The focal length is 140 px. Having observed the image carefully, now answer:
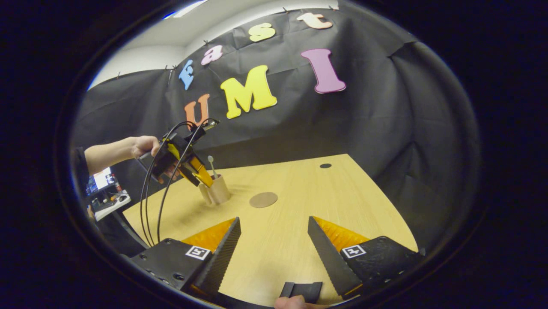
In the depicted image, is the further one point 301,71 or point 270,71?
point 270,71

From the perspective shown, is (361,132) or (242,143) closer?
(361,132)

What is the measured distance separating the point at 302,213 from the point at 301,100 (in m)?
0.582

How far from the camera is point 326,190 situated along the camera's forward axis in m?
0.389

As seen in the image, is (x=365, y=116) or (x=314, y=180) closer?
(x=314, y=180)

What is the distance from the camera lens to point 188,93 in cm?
93.6

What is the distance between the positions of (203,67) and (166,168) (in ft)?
3.654

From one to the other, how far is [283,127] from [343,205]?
0.543 m

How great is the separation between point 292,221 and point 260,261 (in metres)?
0.135

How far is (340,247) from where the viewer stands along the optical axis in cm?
7.4

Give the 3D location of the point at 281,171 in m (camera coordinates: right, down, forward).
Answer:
(0.032, 0.068, 0.652)

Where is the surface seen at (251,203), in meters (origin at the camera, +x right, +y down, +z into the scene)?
(-0.075, 0.160, 0.415)

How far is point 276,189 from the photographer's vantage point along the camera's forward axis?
47.9 centimetres

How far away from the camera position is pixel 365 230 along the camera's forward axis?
0.187 meters

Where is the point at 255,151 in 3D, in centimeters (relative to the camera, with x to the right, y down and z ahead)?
(-11.5, -5.1, 81.6)

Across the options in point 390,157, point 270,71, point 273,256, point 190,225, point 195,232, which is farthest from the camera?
point 270,71

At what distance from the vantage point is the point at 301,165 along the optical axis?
2.197ft

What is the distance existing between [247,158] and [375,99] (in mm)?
838

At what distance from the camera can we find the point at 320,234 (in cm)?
9.8

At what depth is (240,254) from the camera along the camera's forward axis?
0.663 ft

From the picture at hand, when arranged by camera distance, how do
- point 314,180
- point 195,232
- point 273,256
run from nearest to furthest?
point 273,256 < point 195,232 < point 314,180

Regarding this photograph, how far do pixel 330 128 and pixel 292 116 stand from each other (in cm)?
20.7

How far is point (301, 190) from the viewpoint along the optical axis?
1.425 feet
